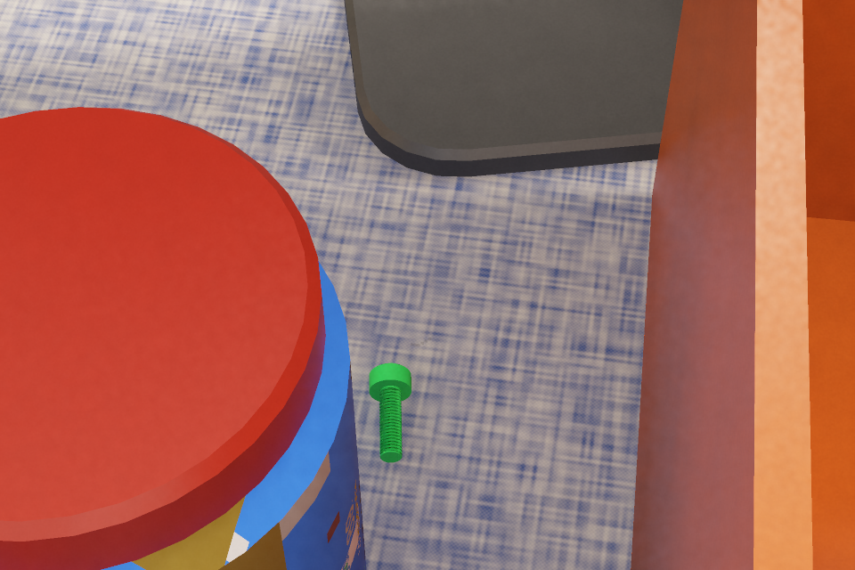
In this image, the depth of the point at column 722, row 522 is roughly one hundred eighty millimetres.
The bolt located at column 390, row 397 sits three hundred fifty-eight millimetres from the camera.
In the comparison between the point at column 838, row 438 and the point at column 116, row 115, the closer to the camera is the point at column 116, row 115.
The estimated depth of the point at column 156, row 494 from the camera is two hundred twenty-three millimetres.
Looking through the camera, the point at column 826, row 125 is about three hundred sixty-eight millimetres away.
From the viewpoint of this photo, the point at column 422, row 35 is four hundred twenty-three millimetres away.
